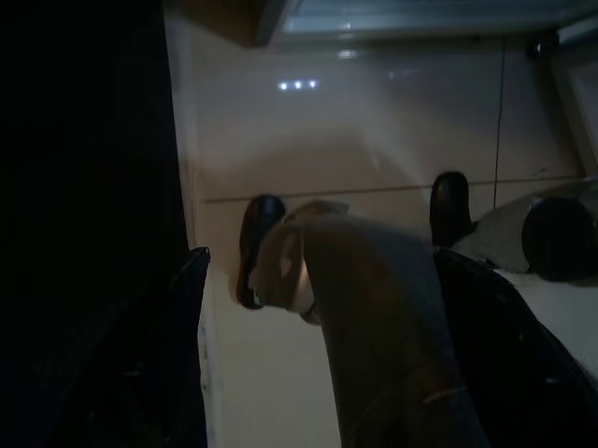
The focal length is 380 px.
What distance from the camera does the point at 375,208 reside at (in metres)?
0.67

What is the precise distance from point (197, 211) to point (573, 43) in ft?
2.23

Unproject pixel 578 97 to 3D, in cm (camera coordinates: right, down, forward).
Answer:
(46.4, -20.7, 63.0)

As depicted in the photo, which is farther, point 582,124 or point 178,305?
point 582,124

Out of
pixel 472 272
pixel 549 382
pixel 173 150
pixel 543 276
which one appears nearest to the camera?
pixel 549 382

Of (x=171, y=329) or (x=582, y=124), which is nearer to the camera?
(x=171, y=329)

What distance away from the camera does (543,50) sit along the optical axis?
67.3 cm

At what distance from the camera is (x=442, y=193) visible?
2.251 feet

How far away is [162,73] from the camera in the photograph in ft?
1.66

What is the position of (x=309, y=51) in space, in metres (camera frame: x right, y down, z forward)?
(0.014, -0.273, 0.610)

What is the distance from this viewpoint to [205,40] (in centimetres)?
57.9

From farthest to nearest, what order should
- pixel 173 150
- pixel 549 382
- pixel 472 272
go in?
pixel 173 150 > pixel 472 272 > pixel 549 382

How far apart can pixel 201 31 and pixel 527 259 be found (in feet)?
1.78

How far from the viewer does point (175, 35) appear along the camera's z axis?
0.57m

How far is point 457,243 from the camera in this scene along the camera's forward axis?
67.9 centimetres

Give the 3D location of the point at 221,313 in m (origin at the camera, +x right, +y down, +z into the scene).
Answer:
(-0.130, 0.150, 0.624)

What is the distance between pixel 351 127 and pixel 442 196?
0.687ft

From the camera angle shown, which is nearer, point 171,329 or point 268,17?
point 171,329

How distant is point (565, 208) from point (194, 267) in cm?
37.2

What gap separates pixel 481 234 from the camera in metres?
0.56

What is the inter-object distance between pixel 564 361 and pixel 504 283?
0.068 ft

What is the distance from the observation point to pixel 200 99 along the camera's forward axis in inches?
23.27

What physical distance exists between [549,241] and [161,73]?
497 mm
